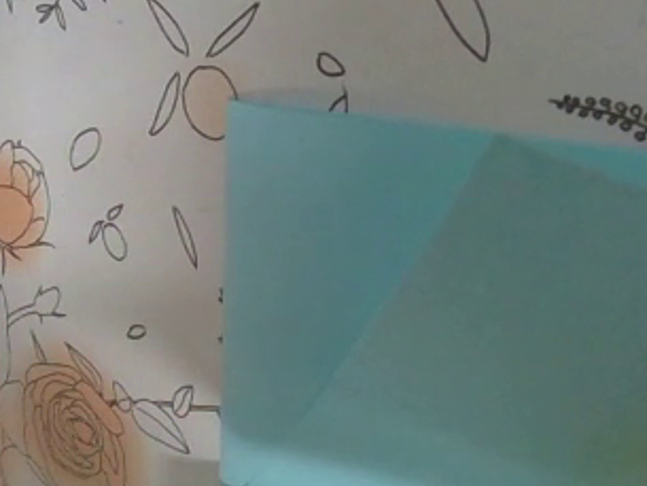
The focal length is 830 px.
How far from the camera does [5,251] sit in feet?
0.445

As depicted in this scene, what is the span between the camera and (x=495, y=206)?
0.272 ft

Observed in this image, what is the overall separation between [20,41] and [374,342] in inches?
2.79

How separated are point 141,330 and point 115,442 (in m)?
0.022

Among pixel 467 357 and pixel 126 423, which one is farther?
pixel 126 423

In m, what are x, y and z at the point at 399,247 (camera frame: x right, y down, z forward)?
(0.008, 0.001, 0.090)

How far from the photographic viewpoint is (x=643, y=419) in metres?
0.078

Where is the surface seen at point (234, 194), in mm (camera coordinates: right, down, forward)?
(-11, -6, 104)

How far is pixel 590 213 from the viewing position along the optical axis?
0.078 metres

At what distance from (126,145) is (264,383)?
3.8 centimetres

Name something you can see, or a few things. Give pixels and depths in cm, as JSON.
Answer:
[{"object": "turquoise paper", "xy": [467, 351], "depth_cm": 8.7}]

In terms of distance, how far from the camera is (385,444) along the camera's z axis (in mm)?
96

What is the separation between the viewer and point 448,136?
0.278ft

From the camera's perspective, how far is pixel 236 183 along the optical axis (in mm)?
103

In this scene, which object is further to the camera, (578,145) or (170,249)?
(170,249)

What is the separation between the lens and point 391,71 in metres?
0.088

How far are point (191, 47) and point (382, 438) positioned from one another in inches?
2.07
